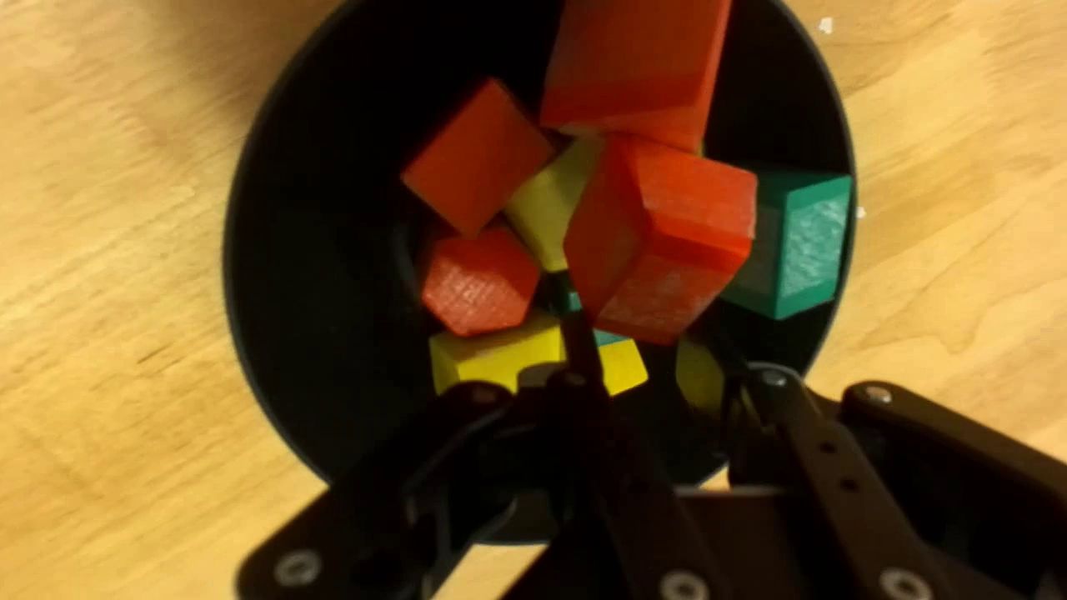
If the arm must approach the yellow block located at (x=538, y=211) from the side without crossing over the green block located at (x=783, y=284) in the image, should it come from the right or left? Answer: left
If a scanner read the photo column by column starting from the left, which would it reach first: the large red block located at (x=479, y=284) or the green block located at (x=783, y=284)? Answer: the large red block
